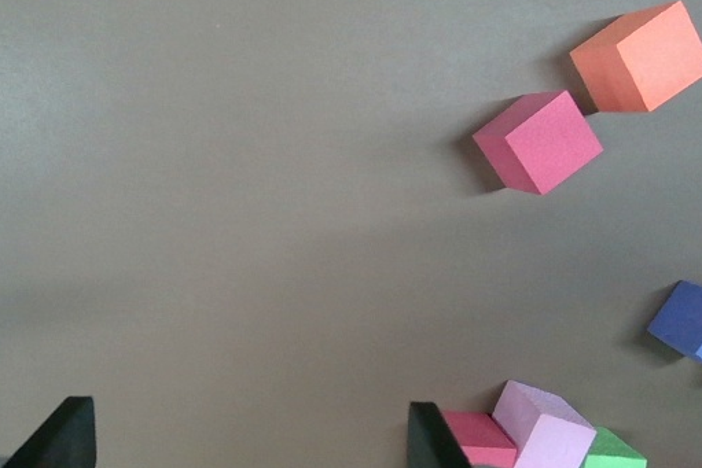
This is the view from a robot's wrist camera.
How far ahead, along the approach direction, is the pale pink cube seen at 551,437 from the gripper fingers? A rough figure will do.

Approx. 0.29 m.

In the wrist camera image, does the gripper need to move up or down to point straight at the pale pink cube seen at 551,437?

It has to go down to point at the pale pink cube seen at 551,437.

is the gripper right of the pale pink cube seen at 551,437

No

Work out where to send the fingers, relative to themselves, to reach the hot-pink cube seen at 539,139. A rough figure will do.

Move 0.21 m right, 0.11 m up and 0.26 m forward.

Which direction and how far sideways to align the fingertips with the orange cube seen at 646,56? A rough figure will do.

0.29 m right or so.

Robot, how far up or down in your own frame do you need to shift to line up with the orange cube seen at 646,56? A rough figure will do.

A correction of 0.17 m up.

How far must the end effector move forward until its tips are level with the orange cube seen at 646,56? A rough figure will do.

Roughly 0.26 m ahead of the tips.

